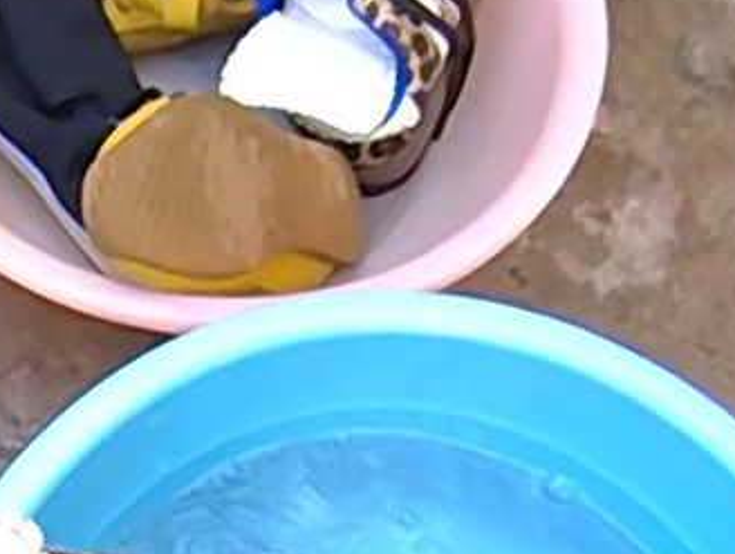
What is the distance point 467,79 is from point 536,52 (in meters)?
0.059

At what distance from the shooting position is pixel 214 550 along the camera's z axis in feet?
1.920

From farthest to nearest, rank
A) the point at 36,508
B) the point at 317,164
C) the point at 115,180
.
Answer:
the point at 317,164 → the point at 115,180 → the point at 36,508

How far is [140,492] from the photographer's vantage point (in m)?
0.570

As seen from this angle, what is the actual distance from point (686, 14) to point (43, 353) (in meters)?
0.442

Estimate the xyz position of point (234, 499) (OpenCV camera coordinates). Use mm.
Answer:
(-59, 99, 595)

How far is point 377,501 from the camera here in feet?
1.974

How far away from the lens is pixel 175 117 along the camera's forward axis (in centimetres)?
59.4

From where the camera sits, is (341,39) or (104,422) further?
(341,39)

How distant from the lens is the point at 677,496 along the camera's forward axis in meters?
0.573

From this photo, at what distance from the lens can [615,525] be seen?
0.606 metres

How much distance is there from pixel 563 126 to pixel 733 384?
0.601 feet

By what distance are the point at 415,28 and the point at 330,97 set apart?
5.6cm

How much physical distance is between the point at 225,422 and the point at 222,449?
0.069 feet

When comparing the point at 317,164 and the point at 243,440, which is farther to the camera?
the point at 317,164

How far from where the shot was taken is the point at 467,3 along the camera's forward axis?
724mm

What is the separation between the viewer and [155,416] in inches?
21.34

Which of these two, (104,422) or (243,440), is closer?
(104,422)

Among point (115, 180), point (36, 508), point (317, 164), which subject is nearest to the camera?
point (36, 508)

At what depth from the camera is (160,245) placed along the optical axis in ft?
1.905

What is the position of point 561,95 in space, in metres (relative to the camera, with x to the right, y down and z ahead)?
(0.093, -0.088, 0.673)

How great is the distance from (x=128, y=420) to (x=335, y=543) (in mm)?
117

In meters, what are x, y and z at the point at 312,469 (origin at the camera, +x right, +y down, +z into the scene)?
(-0.025, 0.086, 0.603)
